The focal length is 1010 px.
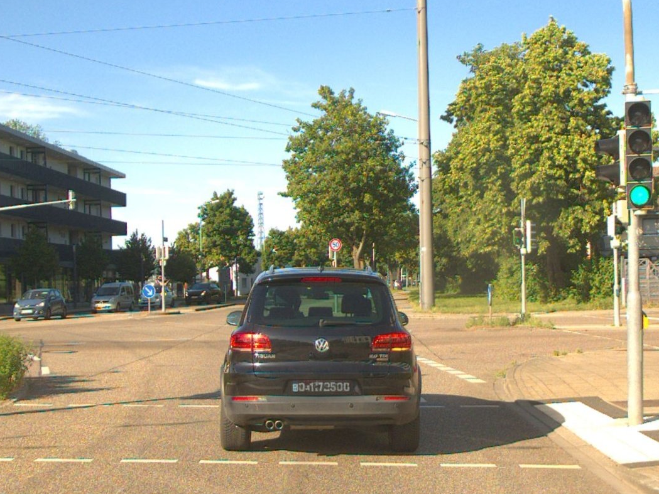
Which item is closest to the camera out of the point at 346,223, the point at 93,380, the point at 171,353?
the point at 93,380

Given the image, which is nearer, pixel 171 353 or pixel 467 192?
pixel 171 353

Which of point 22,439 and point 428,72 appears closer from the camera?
point 22,439

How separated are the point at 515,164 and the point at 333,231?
21.7 m

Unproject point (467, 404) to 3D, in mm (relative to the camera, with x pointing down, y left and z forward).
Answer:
(1894, -1731, 12694)

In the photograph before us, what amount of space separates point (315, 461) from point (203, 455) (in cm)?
105

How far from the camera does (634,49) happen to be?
10724 mm

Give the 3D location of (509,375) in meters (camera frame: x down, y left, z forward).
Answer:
(1.89, -2.77, 15.53)

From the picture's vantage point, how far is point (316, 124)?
60665 millimetres

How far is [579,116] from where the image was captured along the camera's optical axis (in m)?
42.2

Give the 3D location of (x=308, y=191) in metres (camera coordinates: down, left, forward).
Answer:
(-3.07, 1.19, 58.93)

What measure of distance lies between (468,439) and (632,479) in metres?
2.31

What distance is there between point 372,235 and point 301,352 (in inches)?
2079

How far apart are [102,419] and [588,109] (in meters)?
32.5

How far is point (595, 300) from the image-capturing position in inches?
1604

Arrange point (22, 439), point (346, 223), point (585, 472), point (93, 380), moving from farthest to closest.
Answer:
1. point (346, 223)
2. point (93, 380)
3. point (22, 439)
4. point (585, 472)

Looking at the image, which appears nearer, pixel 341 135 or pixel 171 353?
pixel 171 353

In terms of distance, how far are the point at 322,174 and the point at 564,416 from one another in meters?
46.4

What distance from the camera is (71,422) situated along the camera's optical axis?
36.4 feet

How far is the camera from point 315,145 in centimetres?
6063

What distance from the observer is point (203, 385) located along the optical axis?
49.9ft

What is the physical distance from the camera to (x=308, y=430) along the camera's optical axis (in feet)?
28.7

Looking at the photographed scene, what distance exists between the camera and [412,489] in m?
7.58
